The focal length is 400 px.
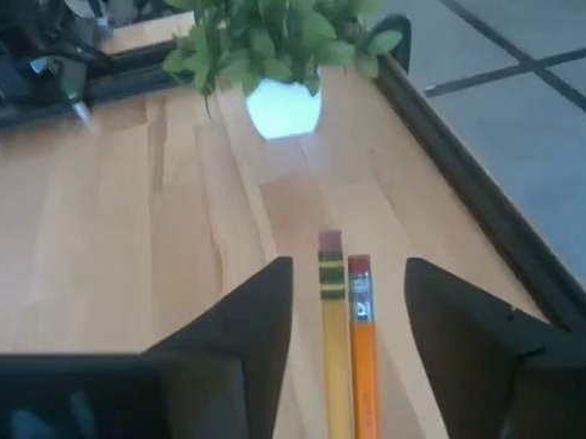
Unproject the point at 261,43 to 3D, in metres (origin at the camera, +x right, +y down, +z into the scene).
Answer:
(-0.021, -0.120, 0.268)

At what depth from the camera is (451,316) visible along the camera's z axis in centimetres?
7.5

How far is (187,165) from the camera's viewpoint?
369 millimetres

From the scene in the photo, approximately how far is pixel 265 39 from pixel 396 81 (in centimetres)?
16.8

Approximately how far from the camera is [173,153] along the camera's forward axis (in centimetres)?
38.2

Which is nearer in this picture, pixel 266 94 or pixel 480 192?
pixel 480 192

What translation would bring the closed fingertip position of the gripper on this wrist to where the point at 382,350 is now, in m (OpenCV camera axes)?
(0.039, 0.060, 0.127)

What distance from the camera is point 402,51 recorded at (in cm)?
43.3

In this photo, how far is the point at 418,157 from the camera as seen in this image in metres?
0.335

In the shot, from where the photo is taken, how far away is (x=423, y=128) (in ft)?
1.117

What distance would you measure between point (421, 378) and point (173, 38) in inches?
20.01

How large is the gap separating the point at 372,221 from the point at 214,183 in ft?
0.467

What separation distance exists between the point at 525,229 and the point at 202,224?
0.236m

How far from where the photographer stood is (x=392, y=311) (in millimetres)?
250

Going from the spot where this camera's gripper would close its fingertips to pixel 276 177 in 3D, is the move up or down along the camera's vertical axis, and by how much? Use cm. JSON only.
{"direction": "up", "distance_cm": 5.5}

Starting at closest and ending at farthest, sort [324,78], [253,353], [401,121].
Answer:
[253,353] < [401,121] < [324,78]

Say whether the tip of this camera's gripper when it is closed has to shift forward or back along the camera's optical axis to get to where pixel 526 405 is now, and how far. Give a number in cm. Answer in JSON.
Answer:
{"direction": "back", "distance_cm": 5.5}

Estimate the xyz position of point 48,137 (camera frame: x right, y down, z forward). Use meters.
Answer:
(-0.261, -0.088, 0.428)

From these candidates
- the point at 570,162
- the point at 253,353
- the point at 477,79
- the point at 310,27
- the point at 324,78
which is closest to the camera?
the point at 253,353

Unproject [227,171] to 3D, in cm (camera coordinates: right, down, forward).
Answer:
(-5.8, -4.3, 35.6)

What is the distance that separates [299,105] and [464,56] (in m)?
1.912

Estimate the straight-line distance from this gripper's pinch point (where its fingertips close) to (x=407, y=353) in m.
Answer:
0.148

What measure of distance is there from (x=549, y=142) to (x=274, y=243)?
1.561m

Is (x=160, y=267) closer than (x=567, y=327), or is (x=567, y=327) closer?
(x=567, y=327)

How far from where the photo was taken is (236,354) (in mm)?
61

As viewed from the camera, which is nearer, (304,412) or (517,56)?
(304,412)

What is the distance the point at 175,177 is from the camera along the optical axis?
0.360 metres
